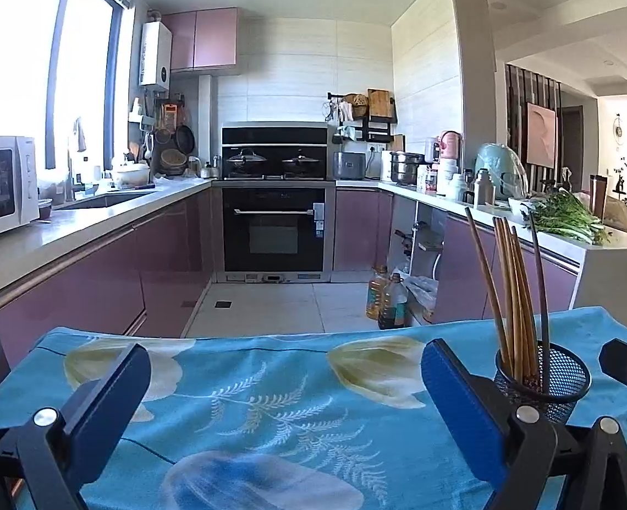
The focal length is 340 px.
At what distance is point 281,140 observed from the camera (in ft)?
8.906

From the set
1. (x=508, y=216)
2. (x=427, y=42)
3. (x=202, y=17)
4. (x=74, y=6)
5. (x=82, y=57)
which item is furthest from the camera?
(x=202, y=17)

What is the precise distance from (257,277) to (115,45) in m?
2.093

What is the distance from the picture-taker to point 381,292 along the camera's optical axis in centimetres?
200.2

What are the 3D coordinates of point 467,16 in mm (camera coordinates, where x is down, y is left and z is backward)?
(-1449, -992, -1545)

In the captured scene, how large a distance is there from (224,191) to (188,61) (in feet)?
3.870

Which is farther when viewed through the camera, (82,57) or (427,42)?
(427,42)

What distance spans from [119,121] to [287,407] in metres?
2.357

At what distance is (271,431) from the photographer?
10.94 inches

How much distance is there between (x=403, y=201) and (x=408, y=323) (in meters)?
0.766

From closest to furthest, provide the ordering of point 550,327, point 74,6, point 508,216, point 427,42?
point 550,327 < point 508,216 < point 74,6 < point 427,42

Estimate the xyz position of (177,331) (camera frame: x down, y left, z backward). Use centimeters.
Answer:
(38.2, 66.9, -155.6)

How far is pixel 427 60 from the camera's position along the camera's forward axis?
2.068 meters

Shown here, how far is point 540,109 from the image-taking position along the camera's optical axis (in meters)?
2.934

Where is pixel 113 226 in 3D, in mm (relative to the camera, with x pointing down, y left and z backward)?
(-85, 594, -884)

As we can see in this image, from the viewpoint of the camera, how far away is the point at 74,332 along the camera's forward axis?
0.372m

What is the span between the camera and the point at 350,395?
0.336 m

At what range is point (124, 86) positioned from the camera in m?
1.880

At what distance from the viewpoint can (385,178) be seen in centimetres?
254.6

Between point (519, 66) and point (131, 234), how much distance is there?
4000 millimetres

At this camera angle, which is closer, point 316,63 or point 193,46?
point 193,46

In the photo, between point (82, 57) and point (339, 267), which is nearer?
point (82, 57)

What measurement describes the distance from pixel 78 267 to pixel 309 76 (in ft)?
8.671
